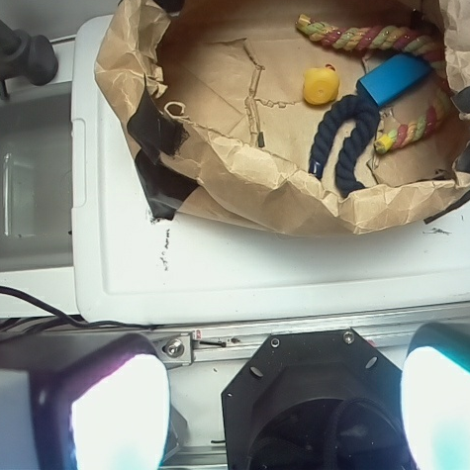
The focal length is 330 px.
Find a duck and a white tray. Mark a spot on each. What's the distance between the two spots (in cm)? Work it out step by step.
Duck: at (320, 85), depth ≈ 27.1 cm
White tray: at (270, 273), depth ≈ 27.4 cm
Difference across the image ≈ 16.3 cm
Depth difference = 27.4 - 27.1 = 0.3 cm
Total distance = √(difference across the image² + depth difference²) = √(16.3² + 0.3²) = 16.3 cm
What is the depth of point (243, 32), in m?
0.287
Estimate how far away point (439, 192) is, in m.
0.174
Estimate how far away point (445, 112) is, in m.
0.269
